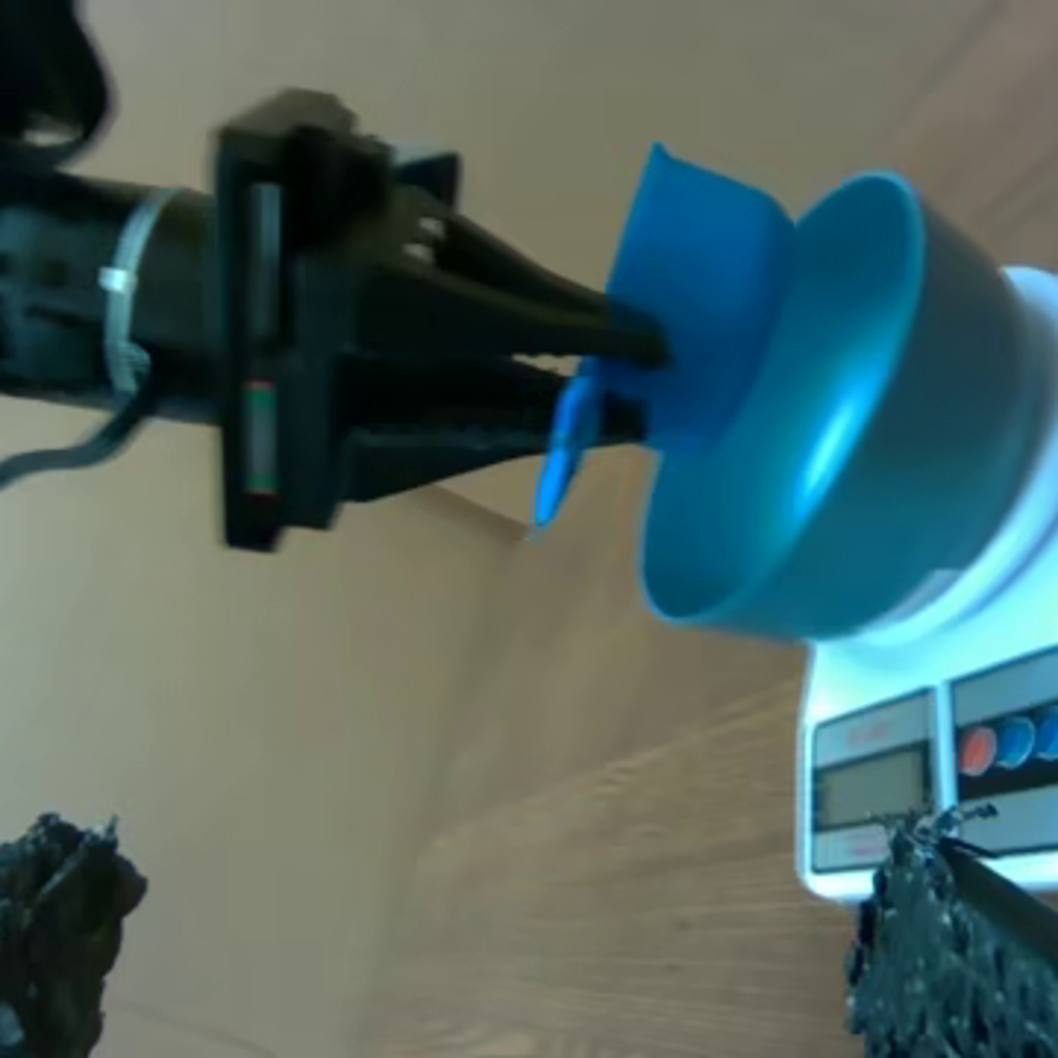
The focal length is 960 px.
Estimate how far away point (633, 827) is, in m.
0.53
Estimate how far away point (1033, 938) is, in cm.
6.9
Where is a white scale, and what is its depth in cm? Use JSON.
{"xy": [1012, 700], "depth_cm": 27.7}
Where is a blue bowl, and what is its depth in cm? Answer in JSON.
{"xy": [847, 495], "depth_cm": 26.5}
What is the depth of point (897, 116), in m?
0.58
